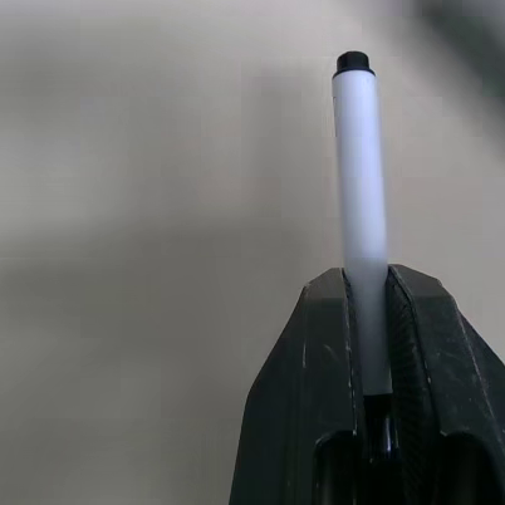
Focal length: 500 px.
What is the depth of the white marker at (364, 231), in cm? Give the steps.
Actual size: about 6.4 cm
Edge pixels: (353, 51), (374, 394)
Apparent size = sqrt((374 - 353)^2 + (394 - 51)^2) = 344 px
Depth = focal length * actual size / apparent size = 500 * 6.4 / 344 = 9.3 cm
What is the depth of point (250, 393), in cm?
6.5
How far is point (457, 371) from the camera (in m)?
0.064
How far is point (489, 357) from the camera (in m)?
0.067
